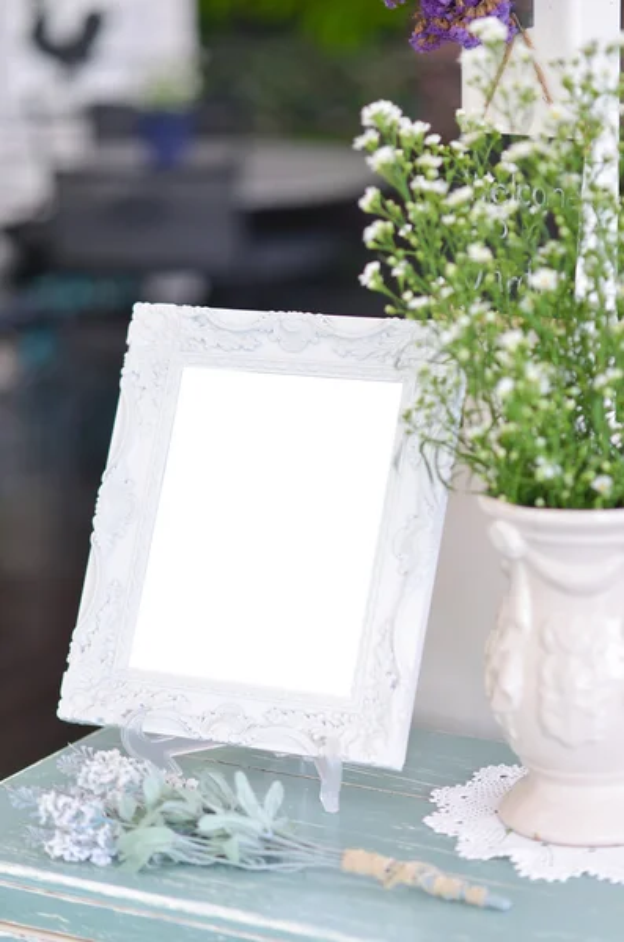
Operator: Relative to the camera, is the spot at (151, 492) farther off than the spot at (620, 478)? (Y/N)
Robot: Y
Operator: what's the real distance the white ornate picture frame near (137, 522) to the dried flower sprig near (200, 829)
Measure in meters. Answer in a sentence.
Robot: The distance is about 0.21 m.
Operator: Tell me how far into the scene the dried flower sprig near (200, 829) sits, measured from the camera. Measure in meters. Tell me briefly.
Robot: 1.16 m.
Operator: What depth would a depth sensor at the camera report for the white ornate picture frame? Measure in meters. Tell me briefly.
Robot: About 1.29 m.
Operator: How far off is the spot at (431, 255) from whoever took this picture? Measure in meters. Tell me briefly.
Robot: Around 1.13 m.
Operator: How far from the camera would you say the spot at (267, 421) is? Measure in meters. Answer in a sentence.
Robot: I'd say 1.28 m.
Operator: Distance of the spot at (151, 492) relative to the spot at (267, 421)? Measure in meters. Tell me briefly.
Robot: Around 0.08 m, point to point.
